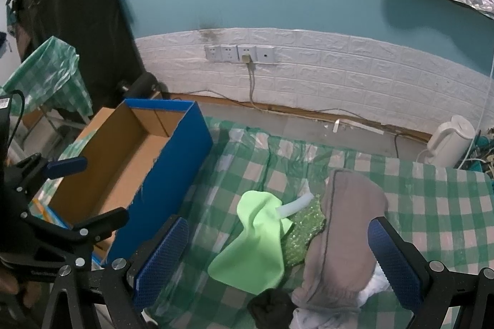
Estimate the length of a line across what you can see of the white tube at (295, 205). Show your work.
Real size ≈ 6.4 cm
Opposite edges: (278, 214), (313, 196)
Size in pixels = √((313 - 278)² + (214 - 196)²) = 39 px
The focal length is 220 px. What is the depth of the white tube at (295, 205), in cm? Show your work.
Depth = focal length · real size / size in pixels = 220 · 6.4 / 39 = 36.1 cm
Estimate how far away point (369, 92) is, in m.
0.818
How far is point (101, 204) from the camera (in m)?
0.362
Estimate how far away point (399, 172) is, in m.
0.367
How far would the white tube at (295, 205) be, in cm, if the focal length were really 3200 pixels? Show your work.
Depth = focal length · real size / size in pixels = 3200 · 6.4 / 39 = 525.1 cm
